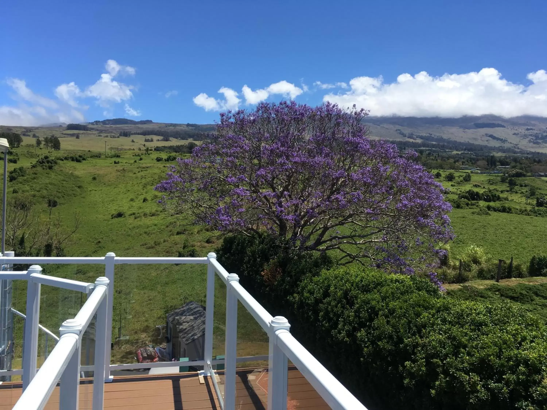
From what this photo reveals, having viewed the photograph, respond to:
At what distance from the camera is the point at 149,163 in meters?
46.3

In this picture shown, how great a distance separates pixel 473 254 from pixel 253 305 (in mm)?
14243

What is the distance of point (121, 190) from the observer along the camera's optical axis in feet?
125

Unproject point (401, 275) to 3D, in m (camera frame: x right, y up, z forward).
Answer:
(1.58, -0.88, 4.89)

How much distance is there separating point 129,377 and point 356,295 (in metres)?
2.36

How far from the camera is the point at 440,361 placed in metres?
2.82

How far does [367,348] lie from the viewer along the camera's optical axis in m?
3.57

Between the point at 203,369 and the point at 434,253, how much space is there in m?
5.34

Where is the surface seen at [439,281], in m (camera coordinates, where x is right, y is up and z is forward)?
(3.22, -1.49, 7.65)

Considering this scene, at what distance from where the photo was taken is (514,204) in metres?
35.2

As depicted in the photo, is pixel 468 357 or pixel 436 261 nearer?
pixel 468 357

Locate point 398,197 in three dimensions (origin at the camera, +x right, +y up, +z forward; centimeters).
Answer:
(231, 14, 726)

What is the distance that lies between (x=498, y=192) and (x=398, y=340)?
4304cm

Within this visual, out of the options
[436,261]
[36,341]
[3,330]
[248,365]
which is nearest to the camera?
[248,365]

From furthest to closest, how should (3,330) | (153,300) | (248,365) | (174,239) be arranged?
(174,239), (153,300), (3,330), (248,365)

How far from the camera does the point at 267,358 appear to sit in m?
1.66

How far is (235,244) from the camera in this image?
7.41m

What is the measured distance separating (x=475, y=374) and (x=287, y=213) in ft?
16.7

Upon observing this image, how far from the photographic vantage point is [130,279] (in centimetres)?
363

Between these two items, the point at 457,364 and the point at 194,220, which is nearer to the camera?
the point at 457,364

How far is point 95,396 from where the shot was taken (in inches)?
90.5

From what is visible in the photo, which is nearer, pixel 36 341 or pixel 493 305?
pixel 36 341

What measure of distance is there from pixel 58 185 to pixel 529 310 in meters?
38.0
